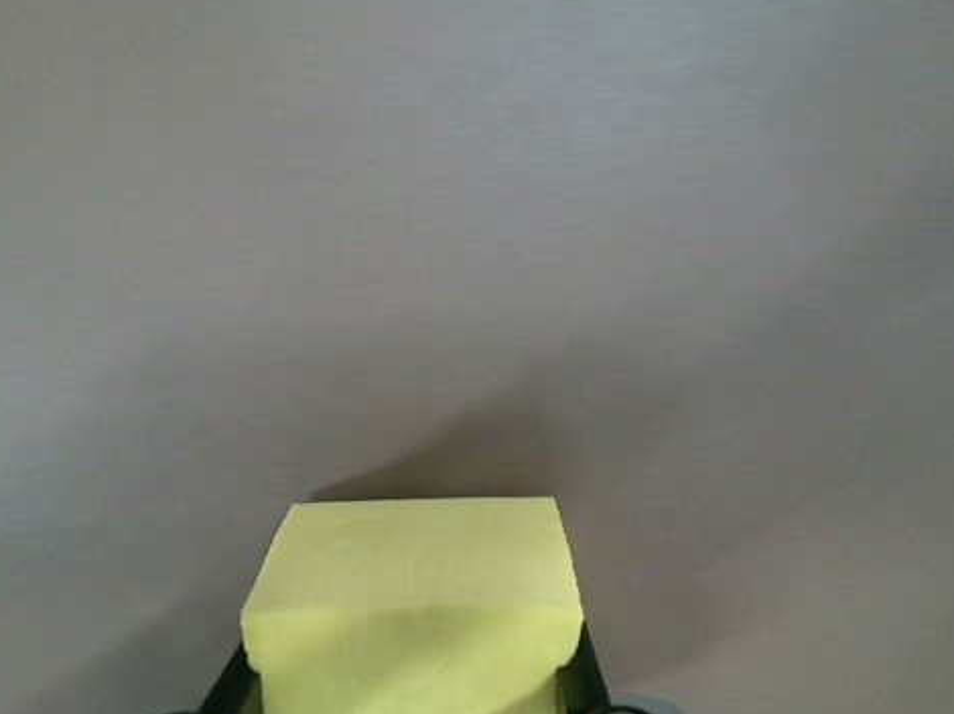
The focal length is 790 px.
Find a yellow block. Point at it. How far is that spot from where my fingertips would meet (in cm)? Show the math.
Where the fingertips would meet: pixel (417, 654), depth ≈ 16.4 cm
Yellow block: pixel (413, 627), depth ≈ 12.9 cm
Forward = object depth − fingertip depth = 12.9 − 16.4 = -3.5 cm
Right of the fingertips ≈ 0.1 cm
Down from the fingertips ≈ -1.7 cm
Total distance = √(forward² + right² + down²) = √((-3.5)² + 0.1² + (-1.7)²) = 3.9 cm
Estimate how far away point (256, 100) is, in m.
0.18
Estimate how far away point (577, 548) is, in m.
0.20
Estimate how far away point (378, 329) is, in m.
0.19
